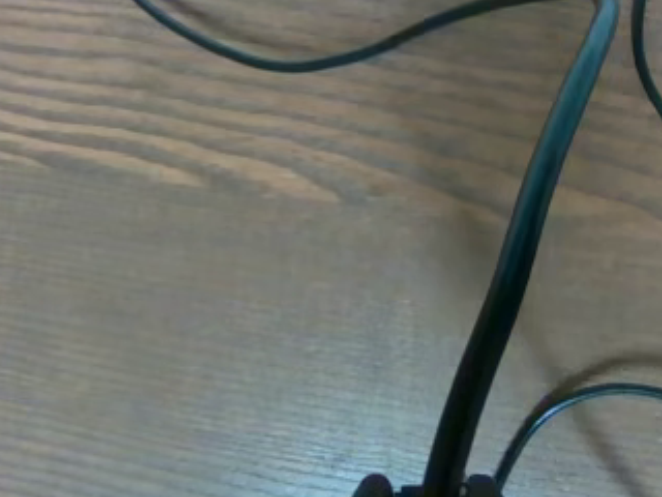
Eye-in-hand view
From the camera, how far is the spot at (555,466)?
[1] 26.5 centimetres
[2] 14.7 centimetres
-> 1
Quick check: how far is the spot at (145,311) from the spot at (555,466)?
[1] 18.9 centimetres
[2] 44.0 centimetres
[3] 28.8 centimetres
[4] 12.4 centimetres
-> 1
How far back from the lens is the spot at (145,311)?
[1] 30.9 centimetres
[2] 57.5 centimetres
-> 1
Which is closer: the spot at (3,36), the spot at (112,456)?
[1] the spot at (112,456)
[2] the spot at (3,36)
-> 1
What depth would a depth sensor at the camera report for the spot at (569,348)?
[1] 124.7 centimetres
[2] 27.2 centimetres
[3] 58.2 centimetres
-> 2
